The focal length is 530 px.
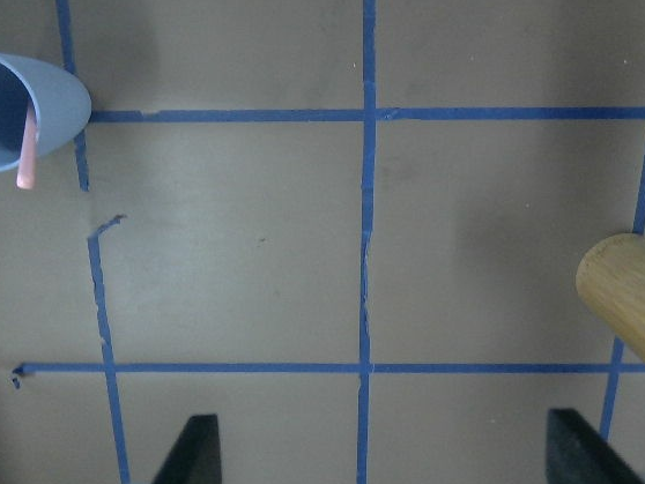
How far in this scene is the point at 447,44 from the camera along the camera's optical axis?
0.419 meters

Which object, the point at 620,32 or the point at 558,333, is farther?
the point at 558,333

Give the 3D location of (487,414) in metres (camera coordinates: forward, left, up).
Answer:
(0.525, -0.162, -0.170)

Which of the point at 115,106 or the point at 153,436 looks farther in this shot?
the point at 153,436

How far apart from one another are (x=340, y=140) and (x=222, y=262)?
6.04 inches

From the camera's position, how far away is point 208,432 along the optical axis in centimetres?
13.6

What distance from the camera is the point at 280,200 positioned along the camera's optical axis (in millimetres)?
466

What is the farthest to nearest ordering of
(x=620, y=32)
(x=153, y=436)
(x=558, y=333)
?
(x=153, y=436)
(x=558, y=333)
(x=620, y=32)

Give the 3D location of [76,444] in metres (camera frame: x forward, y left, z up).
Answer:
(0.557, 0.249, -0.205)

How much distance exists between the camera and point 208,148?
455 millimetres

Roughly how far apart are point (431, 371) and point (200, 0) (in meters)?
0.385

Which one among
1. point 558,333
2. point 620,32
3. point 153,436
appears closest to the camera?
point 620,32

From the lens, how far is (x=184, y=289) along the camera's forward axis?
0.497 m

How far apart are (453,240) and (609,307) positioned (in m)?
0.135

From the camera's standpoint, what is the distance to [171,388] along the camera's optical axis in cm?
53.2

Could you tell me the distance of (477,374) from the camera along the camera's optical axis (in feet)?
1.679

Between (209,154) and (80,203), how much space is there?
125 mm

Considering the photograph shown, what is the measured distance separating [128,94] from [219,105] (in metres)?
0.075

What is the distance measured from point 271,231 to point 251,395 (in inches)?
6.70

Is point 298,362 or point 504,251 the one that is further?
point 298,362

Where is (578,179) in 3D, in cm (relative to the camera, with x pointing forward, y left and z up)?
(44.8, -21.9, 5.3)

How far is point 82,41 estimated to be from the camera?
433mm

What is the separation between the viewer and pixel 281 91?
1.434 ft
